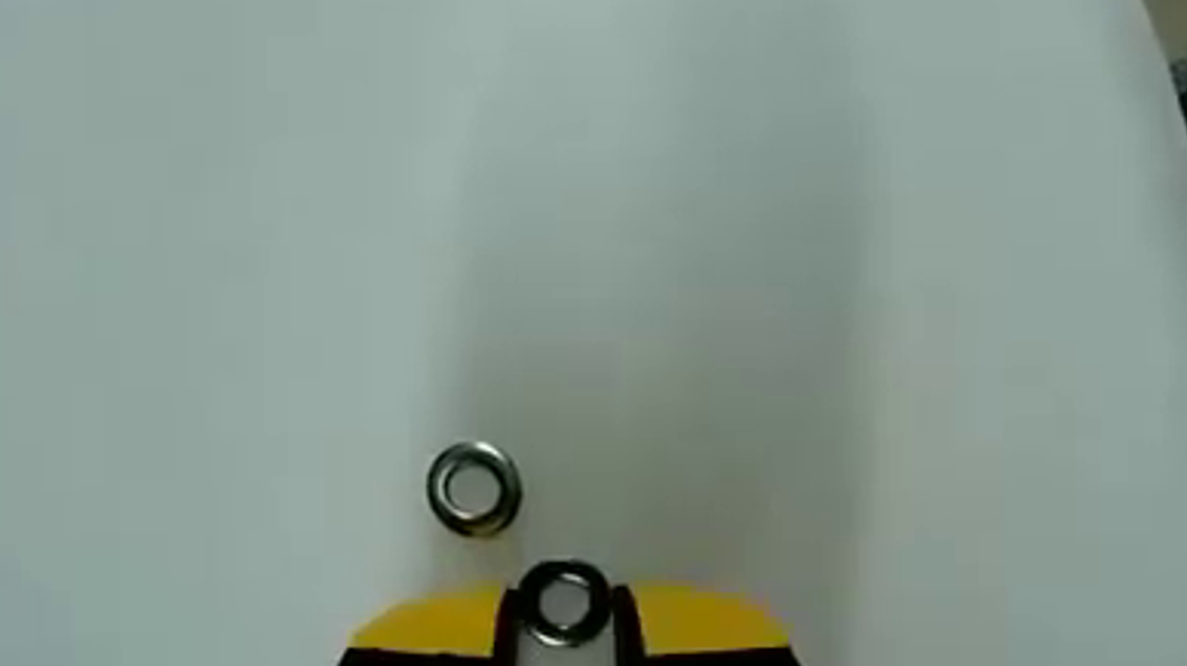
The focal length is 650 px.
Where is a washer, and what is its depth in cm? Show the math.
Location: (473, 483)
Endpoints: (427, 491), (522, 491)
Span in pixels = 522 - 427 = 95 px
Real span ≈ 2.0 cm
Depth = focal length * real span / span in pixels = 650 * 2.0 / 95 = 13.7 cm
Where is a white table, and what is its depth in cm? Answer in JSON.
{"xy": [550, 78], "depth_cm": 14.7}
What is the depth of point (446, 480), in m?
0.131
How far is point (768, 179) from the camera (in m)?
0.139
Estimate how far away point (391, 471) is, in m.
0.132
